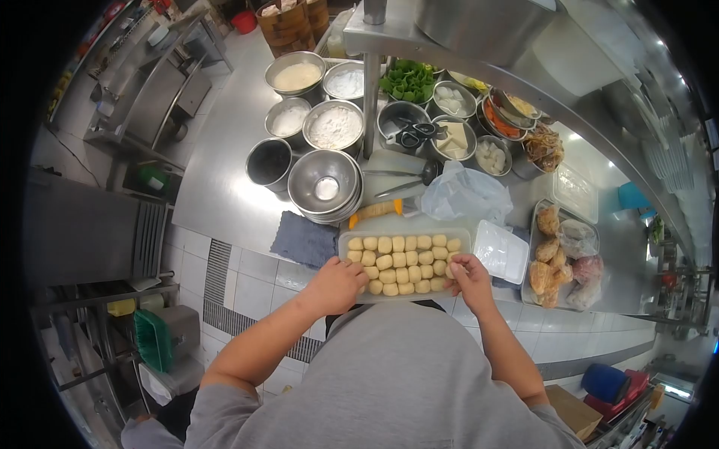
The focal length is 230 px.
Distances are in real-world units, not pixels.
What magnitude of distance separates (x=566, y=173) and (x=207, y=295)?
6.484 feet

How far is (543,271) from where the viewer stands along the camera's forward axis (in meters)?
0.488

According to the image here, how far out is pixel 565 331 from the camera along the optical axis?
3.053 ft

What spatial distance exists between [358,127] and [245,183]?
1.174 ft

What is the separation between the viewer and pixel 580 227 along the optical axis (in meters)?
0.451

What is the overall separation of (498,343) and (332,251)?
438 millimetres

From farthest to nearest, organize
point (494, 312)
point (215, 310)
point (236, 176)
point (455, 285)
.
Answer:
point (215, 310), point (236, 176), point (455, 285), point (494, 312)

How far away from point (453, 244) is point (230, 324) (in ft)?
4.760

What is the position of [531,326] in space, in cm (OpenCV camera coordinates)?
(112.4, 66.0, 110.2)

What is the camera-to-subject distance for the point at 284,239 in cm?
58.2

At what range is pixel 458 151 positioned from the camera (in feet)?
1.693

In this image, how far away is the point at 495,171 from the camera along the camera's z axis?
530 millimetres

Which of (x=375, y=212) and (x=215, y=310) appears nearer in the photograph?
(x=375, y=212)

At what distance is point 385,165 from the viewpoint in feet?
1.912

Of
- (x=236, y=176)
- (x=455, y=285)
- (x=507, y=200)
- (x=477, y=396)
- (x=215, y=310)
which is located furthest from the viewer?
(x=215, y=310)

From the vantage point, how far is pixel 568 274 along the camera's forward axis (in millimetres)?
461

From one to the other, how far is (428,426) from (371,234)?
1.327 ft

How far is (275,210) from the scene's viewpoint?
59.5 cm

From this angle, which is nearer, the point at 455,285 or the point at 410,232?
the point at 455,285

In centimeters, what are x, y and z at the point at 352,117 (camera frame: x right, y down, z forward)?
(-2.1, -27.7, 55.7)

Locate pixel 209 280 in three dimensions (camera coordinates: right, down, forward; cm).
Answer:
(-102.4, 35.7, 129.2)

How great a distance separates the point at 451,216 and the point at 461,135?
0.213m

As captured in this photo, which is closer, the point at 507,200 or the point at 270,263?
the point at 507,200
